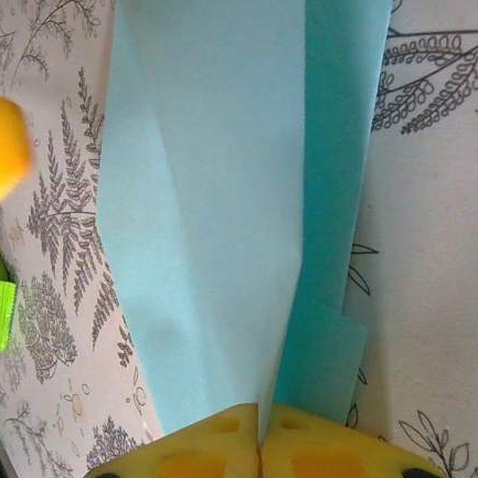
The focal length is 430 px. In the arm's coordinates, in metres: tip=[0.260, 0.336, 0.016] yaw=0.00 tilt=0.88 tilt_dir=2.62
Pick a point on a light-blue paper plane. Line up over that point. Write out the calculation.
Light-blue paper plane: at (214, 182)
Spot straight below the gripper: (276, 417)
Error right in the picture ≈ -0.019 m
Error up in the picture ≈ 0.054 m
Picture right, in the arm's axes = (cos(yaw), sin(yaw)) = (cos(0.00), sin(0.00)) = (1.000, 0.000)
Picture up, in the arm's axes = (-sin(yaw), cos(yaw)) = (0.000, 1.000)
Move = error right * picture right + error up * picture up = -0.019 * (1.000, 0.000) + 0.054 * (0.000, 1.000) = (-0.019, 0.054) m
Target = tip + move = (0.260, 0.336) + (-0.019, 0.054) = (0.241, 0.390) m
Distance to move = sqrt((-0.019)^2 + 0.054^2) = 0.057 m
Lined up before moving (within 0.02 m)? 0.057 >= 0.02, so no
